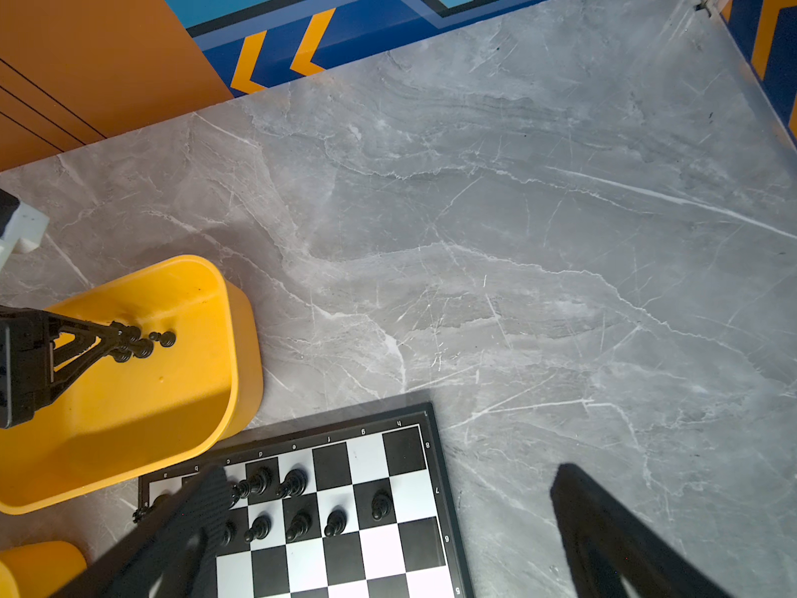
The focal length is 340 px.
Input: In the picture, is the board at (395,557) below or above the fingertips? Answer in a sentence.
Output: The board at (395,557) appears below the fingertips in the picture.
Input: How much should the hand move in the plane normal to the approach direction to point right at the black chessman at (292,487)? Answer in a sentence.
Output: Move 76 millimetres to the left and 168 millimetres down.
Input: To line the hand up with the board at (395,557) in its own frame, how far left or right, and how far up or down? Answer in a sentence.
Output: In the end effector's frame, pointing the fingers straight at the board at (395,557) calls for a shift of 7 millimetres to the right and 205 millimetres down.
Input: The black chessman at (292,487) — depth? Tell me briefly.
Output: Depth: 271 millimetres.
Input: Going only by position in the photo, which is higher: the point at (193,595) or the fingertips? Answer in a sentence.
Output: In the photo, the fingertips appear higher than the point at (193,595).
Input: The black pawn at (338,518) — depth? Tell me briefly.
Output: Depth: 270 millimetres.
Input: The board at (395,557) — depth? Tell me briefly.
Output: Depth: 262 millimetres.
